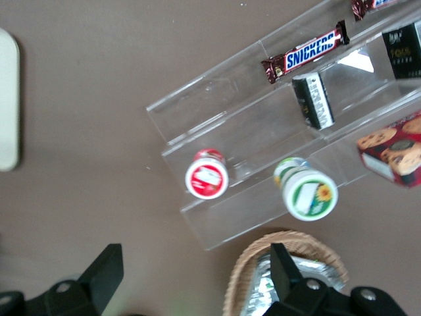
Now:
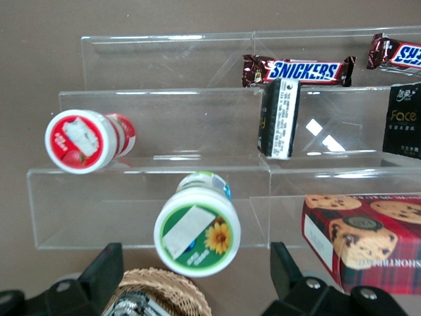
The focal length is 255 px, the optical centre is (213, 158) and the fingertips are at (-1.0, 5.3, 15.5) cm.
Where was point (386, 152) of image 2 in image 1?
[399, 79]
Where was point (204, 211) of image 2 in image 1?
[310, 183]
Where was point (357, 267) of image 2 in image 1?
[408, 172]
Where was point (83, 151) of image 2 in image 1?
[213, 183]
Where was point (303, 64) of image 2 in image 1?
[308, 46]
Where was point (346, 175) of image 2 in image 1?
[378, 114]
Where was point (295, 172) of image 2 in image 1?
[342, 130]
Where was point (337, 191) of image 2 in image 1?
[376, 127]
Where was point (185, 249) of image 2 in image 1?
[310, 206]
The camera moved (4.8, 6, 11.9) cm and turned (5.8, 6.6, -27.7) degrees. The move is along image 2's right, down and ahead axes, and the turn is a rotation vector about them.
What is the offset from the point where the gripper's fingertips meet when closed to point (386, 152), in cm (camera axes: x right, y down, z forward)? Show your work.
Same point in image 1: (399, 79)
Lens distortion: small
With the camera's turn undone = (399, 79) rotated by (-5.8, -6.6, 27.7) degrees = (365, 190)
Parallax in y = 190 - 152 = 38 px
Pixels from centre = 190 - 158 = 32 px
Depth = (focal length · move down - pixels from centre · move ahead) / parallax = (255 · 6 - 32 · 11.9) / 38 = (1530 - 380.8) / 38 = 1149.2 / 38 = 30.2 cm
Right of the camera ≈ 20.8 cm
Down from the camera ≈ -0.7 cm
Offset = (right, down, depth) - fingertips = (20.8, -0.7, 30.2) - (-1.0, 5.3, 15.5) = (21.8, -6.0, 14.7) cm
Between the fingers? no
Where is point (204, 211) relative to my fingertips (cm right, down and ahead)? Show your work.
Same point in image 1: (310, 183)
Lens distortion: small
With the camera's turn undone = (310, 183) rotated by (-5.8, -6.6, 27.7) degrees = (252, 242)
Parallax in x = 252 - 204 = 48 px
Pixels from centre = 252 - 213 = 39 px
Depth = (focal length · move right - pixels from centre · move ahead) / parallax = (255 · 4.8 - 39 · 11.9) / 48 = (1224 - 464.1) / 48 = 759.9 / 48 = 15.8 cm
Right of the camera = (x - centre x) · depth / focal length = (204 - 213) · 15.8 / 255 = -0.6 cm
Down from the camera = (y - centre y) · depth / focal length = (211 - 158) · 15.8 / 255 = 3.3 cm
Offset = (right, down, depth) - fingertips = (-0.6, 3.3, 15.8) - (-1.0, 5.3, 15.5) = (0.4, -2.0, 0.3) cm
Between the fingers? no
